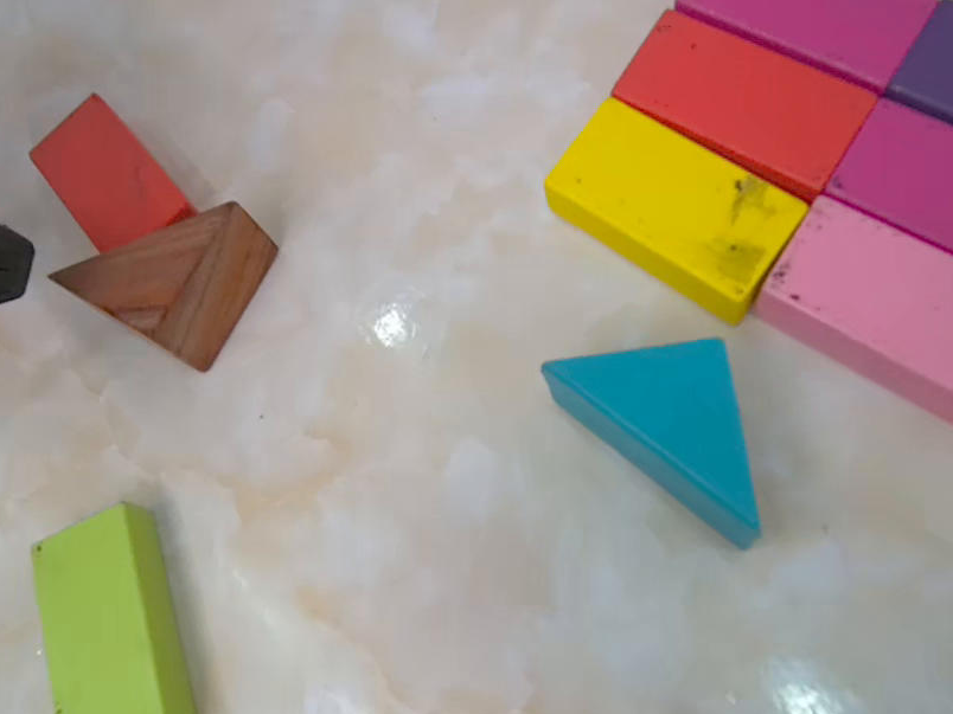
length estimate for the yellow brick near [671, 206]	59 millimeters.
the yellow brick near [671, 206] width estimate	32 millimeters.
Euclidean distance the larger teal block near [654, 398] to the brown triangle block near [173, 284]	129 millimeters.
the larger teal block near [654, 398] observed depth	174 millimeters.
